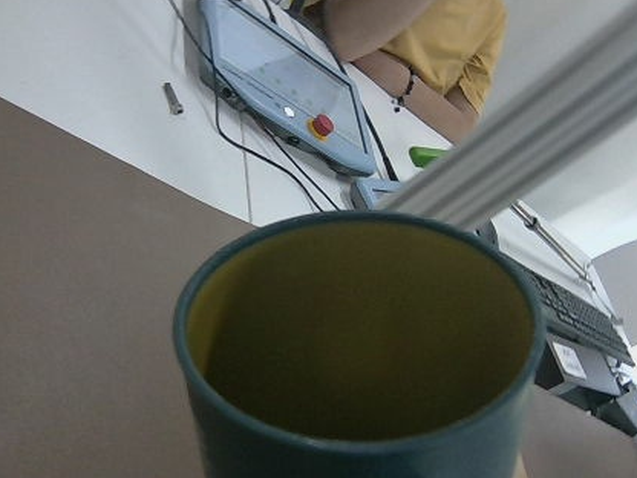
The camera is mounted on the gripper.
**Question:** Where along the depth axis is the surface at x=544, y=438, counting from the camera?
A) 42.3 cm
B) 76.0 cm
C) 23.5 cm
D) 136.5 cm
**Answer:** B) 76.0 cm

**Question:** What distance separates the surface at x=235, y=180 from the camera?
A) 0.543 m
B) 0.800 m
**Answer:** B) 0.800 m

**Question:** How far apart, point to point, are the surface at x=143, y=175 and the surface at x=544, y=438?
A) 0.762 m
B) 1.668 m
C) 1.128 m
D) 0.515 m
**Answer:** D) 0.515 m

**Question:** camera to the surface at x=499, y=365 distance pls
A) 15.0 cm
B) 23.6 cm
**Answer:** A) 15.0 cm

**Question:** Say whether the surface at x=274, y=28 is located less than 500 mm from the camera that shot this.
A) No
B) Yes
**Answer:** A) No

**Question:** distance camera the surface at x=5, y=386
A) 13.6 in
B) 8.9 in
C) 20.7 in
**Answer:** A) 13.6 in

